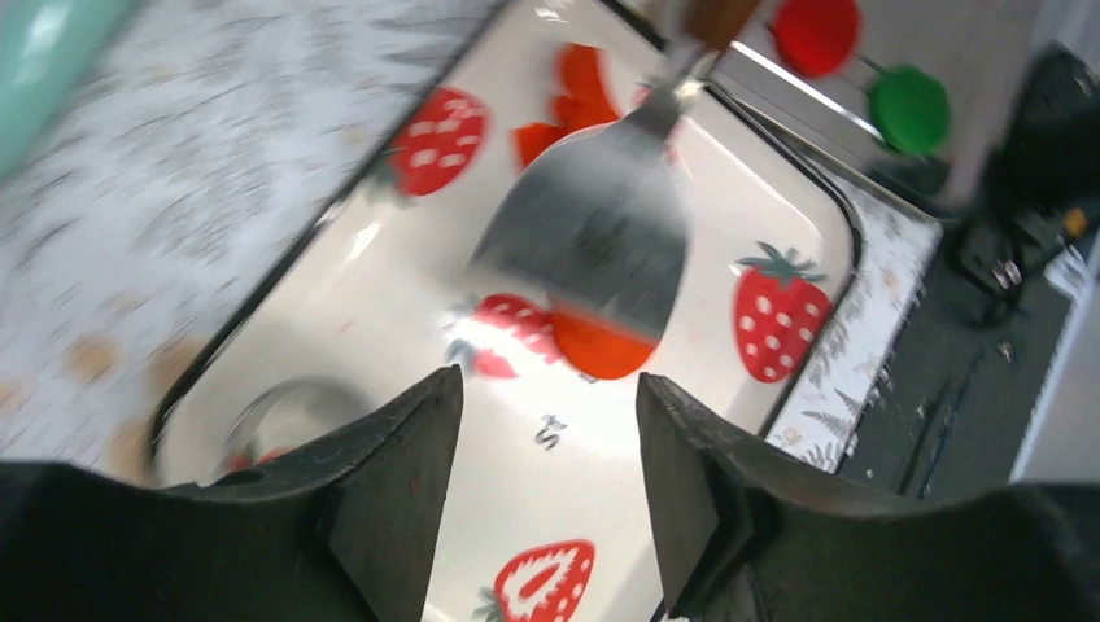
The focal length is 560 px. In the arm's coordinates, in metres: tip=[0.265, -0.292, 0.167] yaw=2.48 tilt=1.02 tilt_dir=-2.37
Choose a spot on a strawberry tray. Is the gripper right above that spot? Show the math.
Strawberry tray: at (372, 310)
Where the gripper would land: (482, 387)
Offset right in the image: about -0.058 m
Offset up in the image: about 0.040 m
Image right, in the arm's axes = (cos(yaw), sin(yaw)) = (cos(2.48), sin(2.48)) = (-0.789, 0.614)
Image up, in the arm's axes = (-sin(yaw), cos(yaw)) = (-0.614, -0.789)
Move = offset right * image right + offset up * image up = -0.058 * (-0.789, 0.614) + 0.040 * (-0.614, -0.789) = (0.021, -0.067) m
New position = tip + move = (0.265, -0.292) + (0.021, -0.067) = (0.286, -0.359) m
Distance to move = sqrt(0.021^2 + (-0.067)^2) = 0.070 m
Lined up (within 0.02 m)? 0.070 >= 0.02, so no
